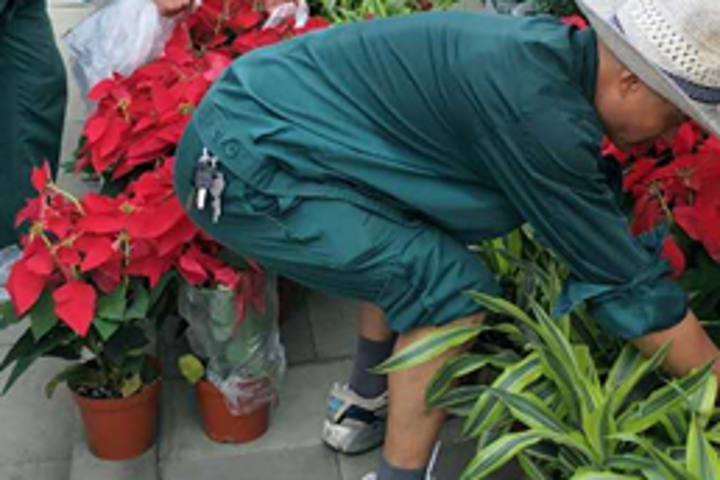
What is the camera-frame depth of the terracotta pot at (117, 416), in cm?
339.1
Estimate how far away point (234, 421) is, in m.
3.430
